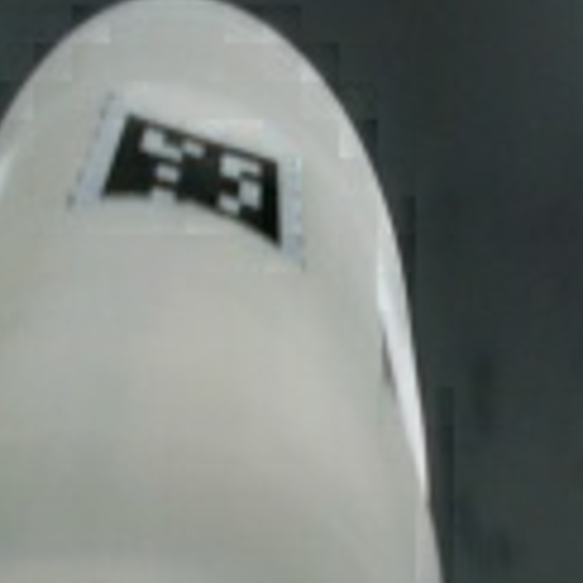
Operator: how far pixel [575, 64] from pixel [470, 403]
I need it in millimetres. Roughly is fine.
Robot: 66 mm.
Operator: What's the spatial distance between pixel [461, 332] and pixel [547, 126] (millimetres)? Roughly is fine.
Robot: 43 mm.
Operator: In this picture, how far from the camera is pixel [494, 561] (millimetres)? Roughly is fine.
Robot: 238 mm.
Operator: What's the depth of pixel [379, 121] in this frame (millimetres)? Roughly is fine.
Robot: 220 mm.
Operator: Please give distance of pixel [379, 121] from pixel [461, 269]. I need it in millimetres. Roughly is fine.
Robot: 36 mm.
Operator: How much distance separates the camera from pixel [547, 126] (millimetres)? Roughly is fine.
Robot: 218 mm.
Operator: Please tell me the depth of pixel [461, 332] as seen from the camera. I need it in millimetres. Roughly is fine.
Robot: 228 mm.
